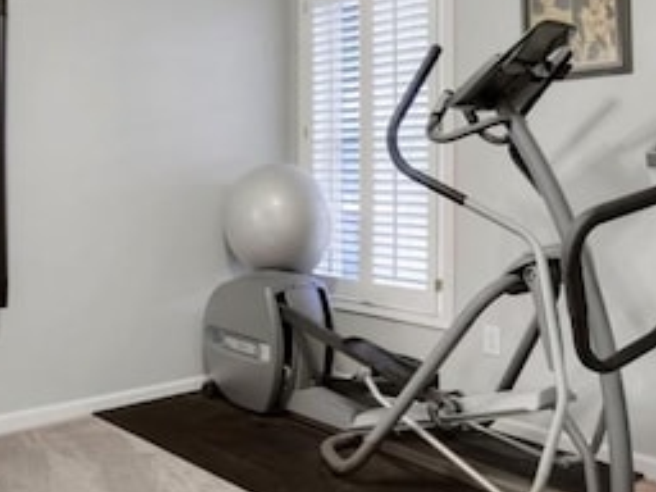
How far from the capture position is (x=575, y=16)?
322 centimetres

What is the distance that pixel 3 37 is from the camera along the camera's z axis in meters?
2.94

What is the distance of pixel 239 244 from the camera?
378 cm

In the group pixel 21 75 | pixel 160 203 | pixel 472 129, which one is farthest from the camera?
pixel 160 203

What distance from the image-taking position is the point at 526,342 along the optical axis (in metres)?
2.92

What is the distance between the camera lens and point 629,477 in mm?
2584

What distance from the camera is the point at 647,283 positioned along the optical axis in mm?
3122

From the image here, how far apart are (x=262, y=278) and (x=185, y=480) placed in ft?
3.49

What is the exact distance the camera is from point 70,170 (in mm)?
3308

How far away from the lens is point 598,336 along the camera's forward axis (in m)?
2.67

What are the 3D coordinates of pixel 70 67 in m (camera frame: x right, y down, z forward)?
(-1.16, -0.80, 3.27)

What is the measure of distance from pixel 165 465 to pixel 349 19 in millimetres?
2350

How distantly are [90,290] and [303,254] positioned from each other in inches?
40.4

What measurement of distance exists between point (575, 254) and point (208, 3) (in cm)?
239

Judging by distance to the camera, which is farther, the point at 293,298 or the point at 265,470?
the point at 293,298

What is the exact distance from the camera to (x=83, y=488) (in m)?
2.70

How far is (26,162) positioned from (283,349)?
140 centimetres

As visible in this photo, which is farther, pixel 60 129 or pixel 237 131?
pixel 237 131

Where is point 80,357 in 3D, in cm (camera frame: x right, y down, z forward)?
(-113, 51, 342)

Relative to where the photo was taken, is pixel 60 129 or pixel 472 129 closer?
pixel 472 129

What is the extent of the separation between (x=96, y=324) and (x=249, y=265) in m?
0.82

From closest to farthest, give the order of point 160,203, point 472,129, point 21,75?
1. point 472,129
2. point 21,75
3. point 160,203

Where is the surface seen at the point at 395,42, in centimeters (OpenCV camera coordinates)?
(30, -98, 378)
